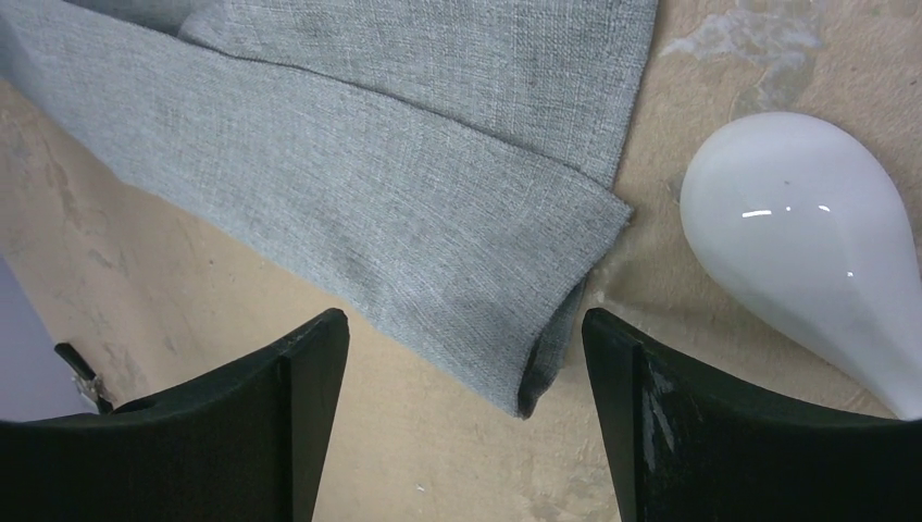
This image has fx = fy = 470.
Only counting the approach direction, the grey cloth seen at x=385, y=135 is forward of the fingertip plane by 6.8 cm.
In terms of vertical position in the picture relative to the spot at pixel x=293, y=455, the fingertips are further up.
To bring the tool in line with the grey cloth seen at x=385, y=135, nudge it left.
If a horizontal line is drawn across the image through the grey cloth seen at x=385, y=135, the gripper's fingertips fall below it.
